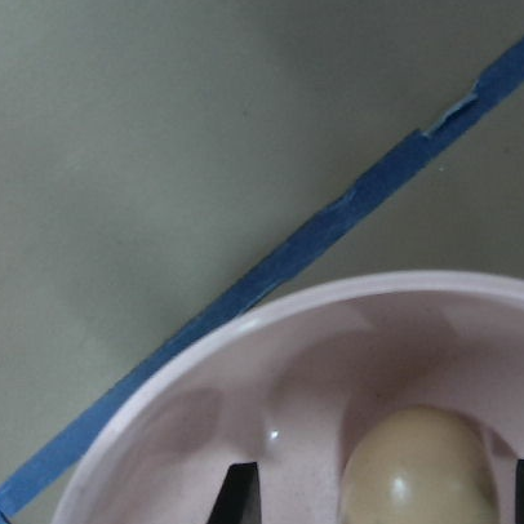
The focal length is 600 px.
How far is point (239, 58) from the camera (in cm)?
16.7
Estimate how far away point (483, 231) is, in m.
0.174
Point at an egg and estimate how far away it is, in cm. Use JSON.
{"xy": [417, 506], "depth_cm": 14.1}
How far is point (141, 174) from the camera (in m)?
0.169
